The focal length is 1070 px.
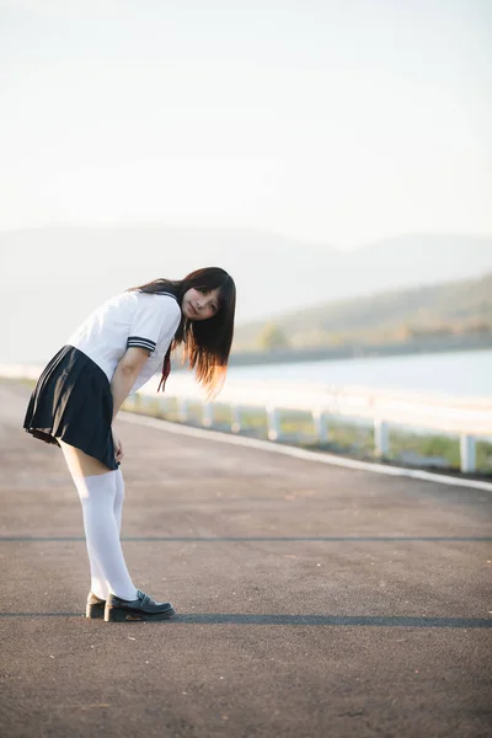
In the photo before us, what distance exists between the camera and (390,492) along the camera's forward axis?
422 inches

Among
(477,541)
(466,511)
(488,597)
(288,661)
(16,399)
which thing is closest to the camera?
(288,661)

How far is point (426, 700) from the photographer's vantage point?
4129mm

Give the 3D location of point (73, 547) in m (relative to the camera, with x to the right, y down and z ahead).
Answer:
(-1.27, 1.31, 7.84)

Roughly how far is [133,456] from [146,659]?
10023 mm

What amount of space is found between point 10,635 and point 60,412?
113 centimetres

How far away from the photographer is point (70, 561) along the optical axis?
732cm

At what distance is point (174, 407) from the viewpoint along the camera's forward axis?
29.4 m

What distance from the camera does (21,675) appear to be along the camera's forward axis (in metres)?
4.58

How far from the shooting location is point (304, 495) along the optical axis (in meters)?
10.7

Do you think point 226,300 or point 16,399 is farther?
point 16,399

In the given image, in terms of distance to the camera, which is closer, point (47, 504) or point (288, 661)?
point (288, 661)

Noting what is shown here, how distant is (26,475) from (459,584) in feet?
24.8

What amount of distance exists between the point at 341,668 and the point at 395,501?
557 centimetres

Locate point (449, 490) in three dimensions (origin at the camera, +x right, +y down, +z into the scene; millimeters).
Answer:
(2062, 1227, 10820)

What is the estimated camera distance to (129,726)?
3.90m

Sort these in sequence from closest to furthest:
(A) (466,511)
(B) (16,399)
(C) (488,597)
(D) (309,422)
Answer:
(C) (488,597)
(A) (466,511)
(D) (309,422)
(B) (16,399)

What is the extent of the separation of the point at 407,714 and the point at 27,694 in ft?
5.00

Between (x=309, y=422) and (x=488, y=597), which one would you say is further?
(x=309, y=422)

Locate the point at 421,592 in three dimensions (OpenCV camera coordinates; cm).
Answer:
(101, 128, 614)

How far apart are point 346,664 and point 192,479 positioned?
7514 millimetres

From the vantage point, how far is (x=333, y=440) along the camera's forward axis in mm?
17344

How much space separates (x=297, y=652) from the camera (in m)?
4.89
